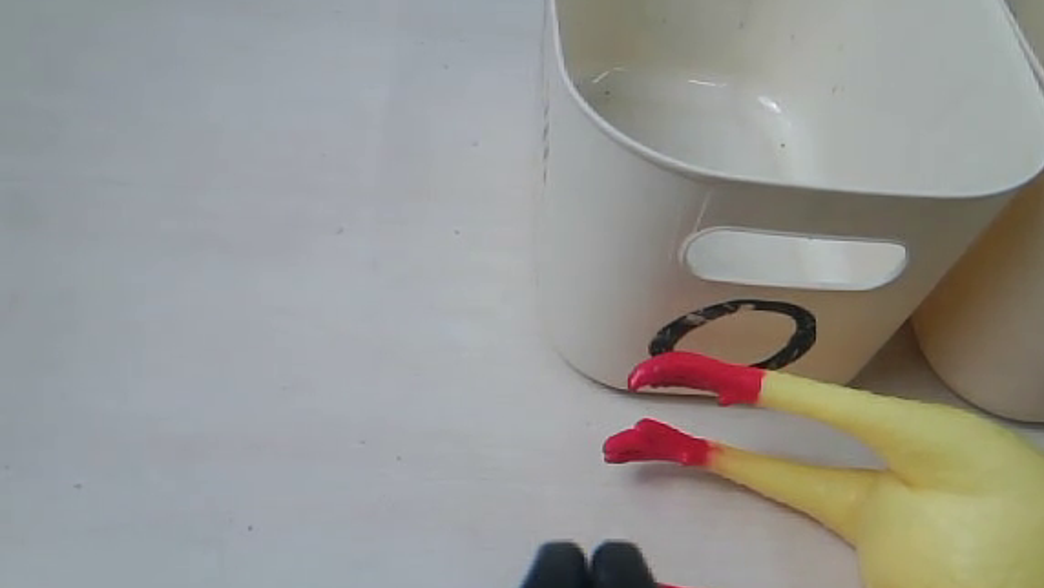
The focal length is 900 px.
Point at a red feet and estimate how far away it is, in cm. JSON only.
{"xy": [736, 384], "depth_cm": 31.7}
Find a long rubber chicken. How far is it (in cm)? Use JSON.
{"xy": [1008, 535], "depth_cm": 28.9}
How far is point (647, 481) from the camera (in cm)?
37.6
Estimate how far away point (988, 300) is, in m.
0.379
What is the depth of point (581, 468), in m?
0.375
